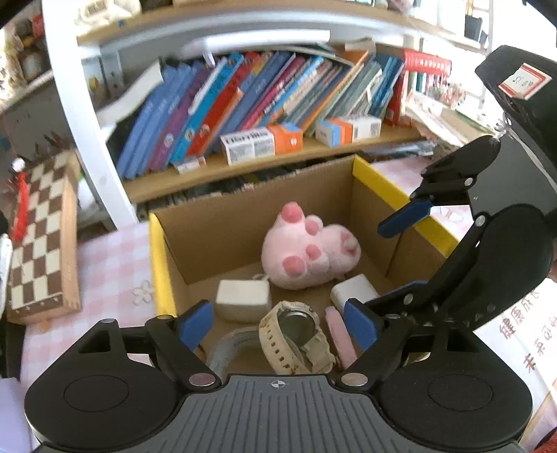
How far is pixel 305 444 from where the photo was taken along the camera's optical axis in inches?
1.54

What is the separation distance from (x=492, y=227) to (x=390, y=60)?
57.0 cm

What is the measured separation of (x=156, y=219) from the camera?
9.04 inches

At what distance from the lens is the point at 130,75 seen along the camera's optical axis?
44.2cm

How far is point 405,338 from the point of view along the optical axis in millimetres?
79

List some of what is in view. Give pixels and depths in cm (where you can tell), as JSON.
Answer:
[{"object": "cream wristwatch", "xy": [296, 335], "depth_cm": 22.1}, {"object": "pink checked cloth", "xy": [111, 265], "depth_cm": 33.7}, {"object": "chessboard", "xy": [42, 237]}, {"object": "pink plush paw", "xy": [310, 251], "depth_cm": 25.7}, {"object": "open cardboard box", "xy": [158, 265], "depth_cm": 18.6}, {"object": "white charger block", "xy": [242, 301], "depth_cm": 24.4}]

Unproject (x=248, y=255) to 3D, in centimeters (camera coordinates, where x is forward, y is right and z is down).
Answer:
(31.2, -3.8, 1.8)

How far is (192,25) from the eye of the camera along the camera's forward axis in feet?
1.047

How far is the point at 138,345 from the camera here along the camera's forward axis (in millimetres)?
81

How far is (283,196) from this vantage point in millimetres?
277

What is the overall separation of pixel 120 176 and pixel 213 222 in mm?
300

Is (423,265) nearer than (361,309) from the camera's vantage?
No

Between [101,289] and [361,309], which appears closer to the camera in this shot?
[361,309]

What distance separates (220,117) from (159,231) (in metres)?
0.290

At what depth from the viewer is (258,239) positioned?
30.1 centimetres

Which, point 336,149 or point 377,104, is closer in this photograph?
point 336,149

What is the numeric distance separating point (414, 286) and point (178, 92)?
443 millimetres

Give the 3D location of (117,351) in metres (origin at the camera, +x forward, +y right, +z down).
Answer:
(0.065, -0.051, 0.035)
